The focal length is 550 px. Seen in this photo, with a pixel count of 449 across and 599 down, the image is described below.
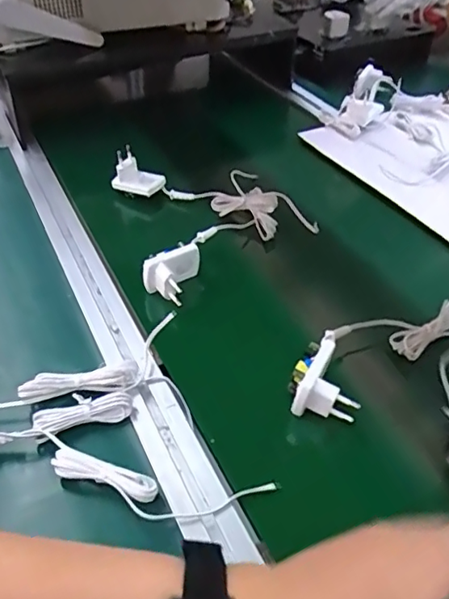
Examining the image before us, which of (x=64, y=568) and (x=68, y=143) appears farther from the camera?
(x=68, y=143)

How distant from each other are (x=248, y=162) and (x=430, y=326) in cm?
54.1

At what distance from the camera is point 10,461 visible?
41.8 cm

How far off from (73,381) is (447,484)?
301 millimetres

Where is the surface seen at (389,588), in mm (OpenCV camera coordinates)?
(80, 140, 272)

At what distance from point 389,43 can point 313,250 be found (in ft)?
1.995

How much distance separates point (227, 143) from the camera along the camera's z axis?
3.846ft

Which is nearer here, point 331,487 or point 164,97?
point 331,487

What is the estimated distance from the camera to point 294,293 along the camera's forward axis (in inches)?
24.74

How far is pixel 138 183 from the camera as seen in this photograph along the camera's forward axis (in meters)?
0.673

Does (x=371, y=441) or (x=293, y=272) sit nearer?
(x=371, y=441)

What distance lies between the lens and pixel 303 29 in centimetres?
114.1

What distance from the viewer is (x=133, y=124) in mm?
1170

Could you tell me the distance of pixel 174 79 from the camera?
1465mm

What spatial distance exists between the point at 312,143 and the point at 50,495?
0.583m

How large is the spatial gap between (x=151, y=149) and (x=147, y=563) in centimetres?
101.9

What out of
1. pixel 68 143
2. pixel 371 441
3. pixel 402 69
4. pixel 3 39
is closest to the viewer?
pixel 371 441

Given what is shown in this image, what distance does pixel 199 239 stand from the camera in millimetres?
565

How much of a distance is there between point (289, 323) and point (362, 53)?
1.931 ft

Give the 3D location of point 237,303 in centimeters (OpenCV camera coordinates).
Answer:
(1.4, 0.5, 62.5)

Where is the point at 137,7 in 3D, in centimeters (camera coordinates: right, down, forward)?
(-13.3, -44.4, 82.5)

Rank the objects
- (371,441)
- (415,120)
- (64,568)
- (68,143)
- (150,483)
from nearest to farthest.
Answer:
(64,568) → (150,483) → (371,441) → (415,120) → (68,143)

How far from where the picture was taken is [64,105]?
1057mm
